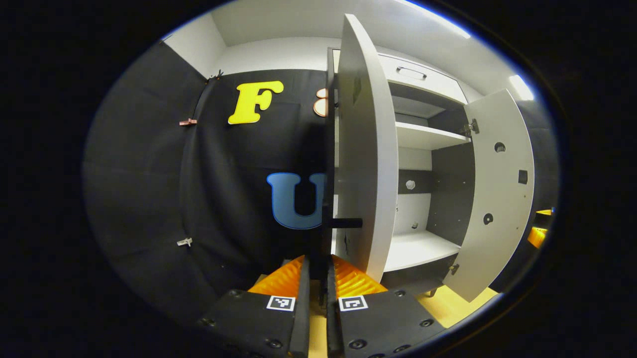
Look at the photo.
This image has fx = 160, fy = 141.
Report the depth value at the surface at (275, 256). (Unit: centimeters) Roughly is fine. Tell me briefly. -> I'd estimate 77 cm.
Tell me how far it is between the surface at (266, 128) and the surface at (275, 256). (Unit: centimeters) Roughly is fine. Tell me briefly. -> It comes to 78 cm.
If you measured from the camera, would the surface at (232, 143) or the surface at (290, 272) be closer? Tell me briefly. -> The surface at (290, 272) is closer.
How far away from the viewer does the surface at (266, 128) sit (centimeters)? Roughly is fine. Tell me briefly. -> Depth: 73 cm.
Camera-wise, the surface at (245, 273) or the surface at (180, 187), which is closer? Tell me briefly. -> Closer: the surface at (180, 187)
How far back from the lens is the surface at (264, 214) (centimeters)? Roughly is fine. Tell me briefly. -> The surface at (264, 214) sits about 75 cm away.
